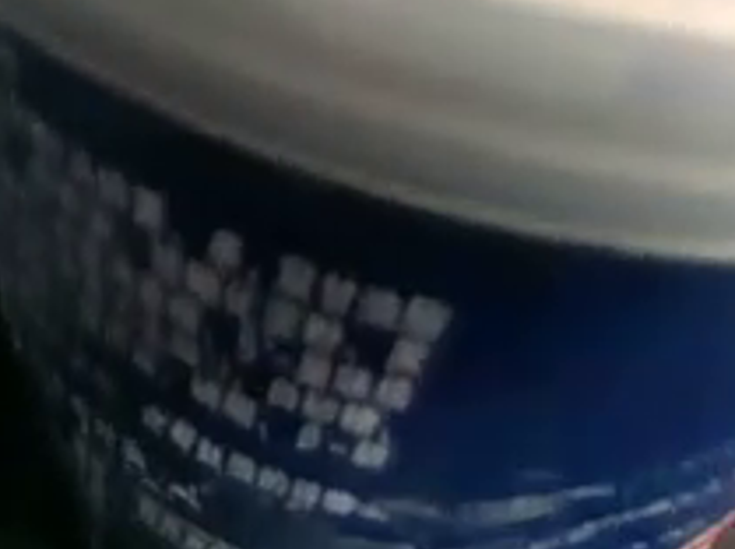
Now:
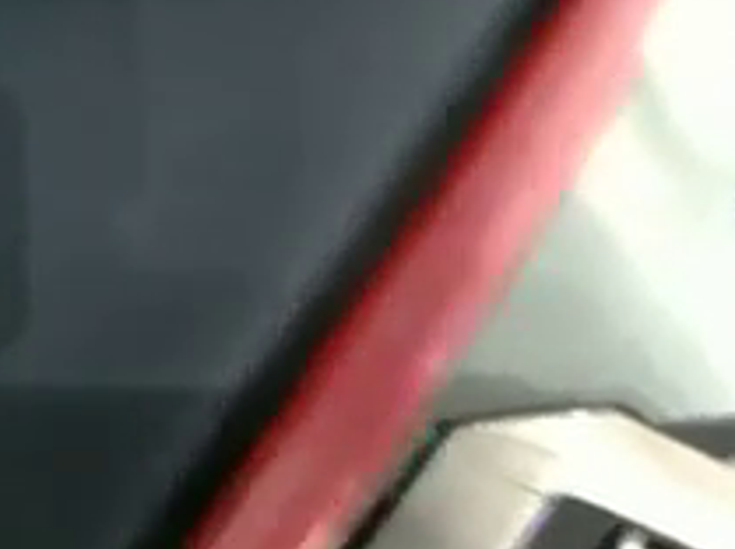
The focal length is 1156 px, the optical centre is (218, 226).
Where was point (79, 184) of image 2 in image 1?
out of view
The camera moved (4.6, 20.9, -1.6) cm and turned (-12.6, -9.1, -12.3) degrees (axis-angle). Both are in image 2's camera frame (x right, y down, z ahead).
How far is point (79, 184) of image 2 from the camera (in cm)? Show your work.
In image 1: out of view, so can't triangulate
Depth ≈ 19.0 cm
